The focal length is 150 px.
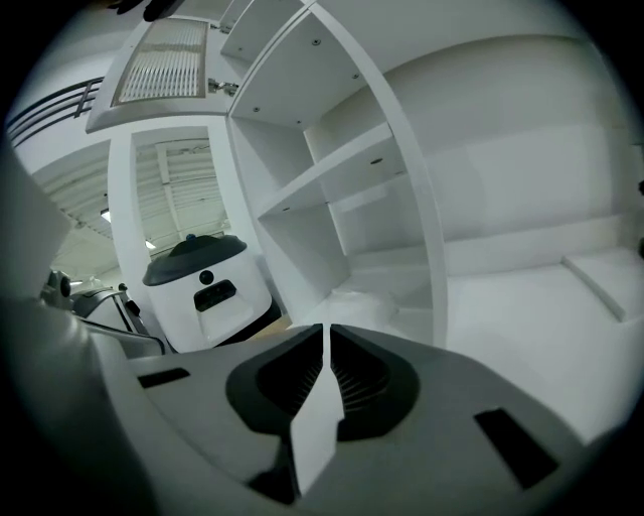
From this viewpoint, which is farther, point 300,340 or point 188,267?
point 188,267

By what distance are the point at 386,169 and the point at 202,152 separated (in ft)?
9.383

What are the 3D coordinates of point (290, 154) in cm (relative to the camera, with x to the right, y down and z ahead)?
(-8.7, -25.5, 34.5)

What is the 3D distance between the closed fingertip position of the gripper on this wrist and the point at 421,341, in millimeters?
168

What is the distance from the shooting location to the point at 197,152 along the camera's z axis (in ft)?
5.390

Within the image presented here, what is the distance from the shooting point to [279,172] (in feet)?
1.041

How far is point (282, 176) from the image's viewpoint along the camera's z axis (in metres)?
0.323

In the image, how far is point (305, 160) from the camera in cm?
38.2

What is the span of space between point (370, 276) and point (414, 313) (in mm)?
193

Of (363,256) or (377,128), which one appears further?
(363,256)

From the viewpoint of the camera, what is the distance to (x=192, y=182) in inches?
91.11

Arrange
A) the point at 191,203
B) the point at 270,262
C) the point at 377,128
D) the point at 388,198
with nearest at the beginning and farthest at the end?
the point at 377,128
the point at 270,262
the point at 388,198
the point at 191,203

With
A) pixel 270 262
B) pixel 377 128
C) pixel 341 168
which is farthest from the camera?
pixel 270 262

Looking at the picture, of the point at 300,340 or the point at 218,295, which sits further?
the point at 218,295

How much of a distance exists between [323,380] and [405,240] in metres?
0.354

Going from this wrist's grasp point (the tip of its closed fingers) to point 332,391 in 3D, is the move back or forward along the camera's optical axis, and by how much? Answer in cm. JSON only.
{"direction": "forward", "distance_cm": 4.5}

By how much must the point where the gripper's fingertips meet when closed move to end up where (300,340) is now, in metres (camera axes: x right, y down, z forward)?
(-0.007, -0.001, -0.022)

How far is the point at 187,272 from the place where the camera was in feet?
1.462

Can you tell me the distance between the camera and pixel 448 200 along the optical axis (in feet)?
0.874

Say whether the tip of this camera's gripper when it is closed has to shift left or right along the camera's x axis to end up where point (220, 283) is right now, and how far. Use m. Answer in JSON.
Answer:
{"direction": "left", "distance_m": 0.399}

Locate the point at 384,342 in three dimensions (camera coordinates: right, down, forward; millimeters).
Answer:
(35, 51, 77)

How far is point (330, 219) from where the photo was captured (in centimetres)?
43.0

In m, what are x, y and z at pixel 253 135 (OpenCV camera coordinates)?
(-0.159, -0.264, 0.270)

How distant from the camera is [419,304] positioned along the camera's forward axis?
0.237 meters

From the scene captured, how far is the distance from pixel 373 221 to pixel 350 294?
0.746ft

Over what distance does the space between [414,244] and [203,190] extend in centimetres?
417.4

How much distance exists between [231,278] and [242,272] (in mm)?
53
